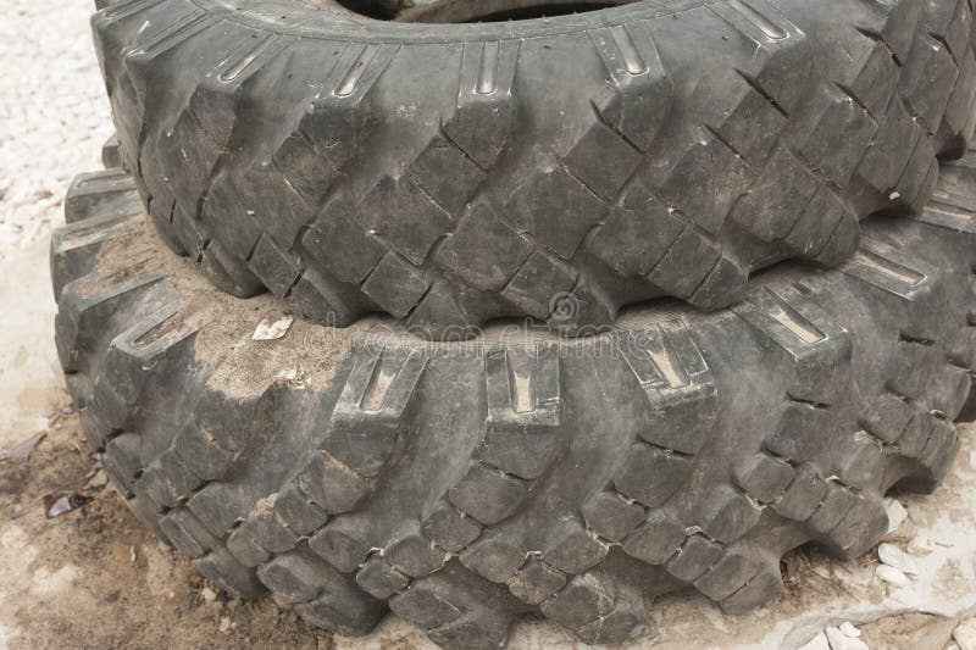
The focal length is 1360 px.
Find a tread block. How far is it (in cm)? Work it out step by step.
Pixel: (674, 387)
Opposite edges: (656, 327), (692, 453)
Size in the image = √((692 - 656)² + (453 - 327)²) = 131 px
Real size ≈ 13.0 cm
Distance = focal length × real size / size in the image = 1360 × 13.0 / 131 = 135.0 cm
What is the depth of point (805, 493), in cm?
142.4
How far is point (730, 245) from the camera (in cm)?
138.1
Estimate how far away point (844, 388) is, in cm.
140.7
